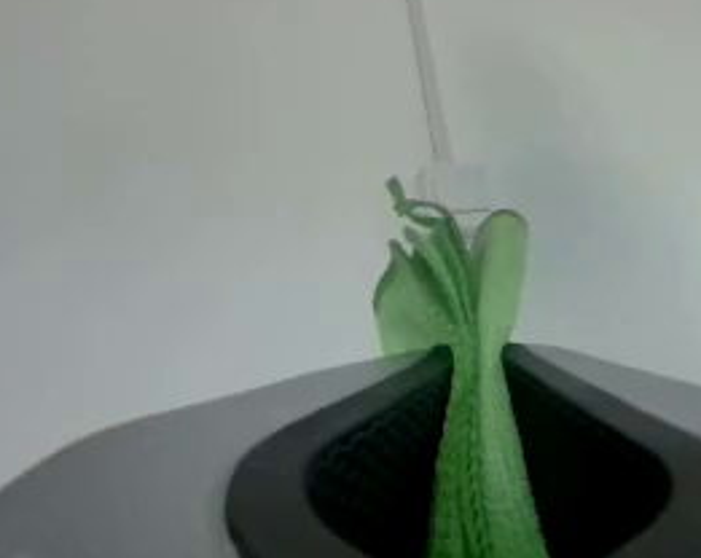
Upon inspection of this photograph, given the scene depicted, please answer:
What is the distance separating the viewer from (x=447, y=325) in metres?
0.111

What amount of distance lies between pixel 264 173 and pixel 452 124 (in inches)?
10.36

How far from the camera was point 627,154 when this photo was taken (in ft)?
1.763

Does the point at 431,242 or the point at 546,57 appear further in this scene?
the point at 546,57

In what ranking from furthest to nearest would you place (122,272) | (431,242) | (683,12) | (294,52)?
1. (683,12)
2. (294,52)
3. (122,272)
4. (431,242)

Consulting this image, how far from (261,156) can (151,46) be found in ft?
0.835

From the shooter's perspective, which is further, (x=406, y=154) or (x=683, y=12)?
(x=683, y=12)

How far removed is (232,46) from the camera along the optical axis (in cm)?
53.7

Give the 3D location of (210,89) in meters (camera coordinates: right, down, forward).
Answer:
(-0.200, -0.240, 0.519)

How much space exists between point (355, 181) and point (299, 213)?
8.0cm

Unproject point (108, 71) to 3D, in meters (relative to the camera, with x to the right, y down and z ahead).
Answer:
(-0.359, -0.261, 0.517)

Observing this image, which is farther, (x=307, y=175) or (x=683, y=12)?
(x=683, y=12)

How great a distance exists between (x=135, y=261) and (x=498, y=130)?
497 mm

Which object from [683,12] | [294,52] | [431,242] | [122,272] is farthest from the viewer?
[683,12]

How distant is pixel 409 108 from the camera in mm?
532

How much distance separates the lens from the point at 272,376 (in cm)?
44.8

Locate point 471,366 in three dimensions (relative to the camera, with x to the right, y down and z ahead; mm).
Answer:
(30, 24, 105)

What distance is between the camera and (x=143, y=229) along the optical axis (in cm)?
47.5

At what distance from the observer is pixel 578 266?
0.489 meters

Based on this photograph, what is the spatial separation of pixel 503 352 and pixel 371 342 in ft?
1.189

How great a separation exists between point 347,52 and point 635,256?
53.0 cm

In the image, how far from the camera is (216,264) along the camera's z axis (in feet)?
1.547

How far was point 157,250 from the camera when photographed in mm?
471
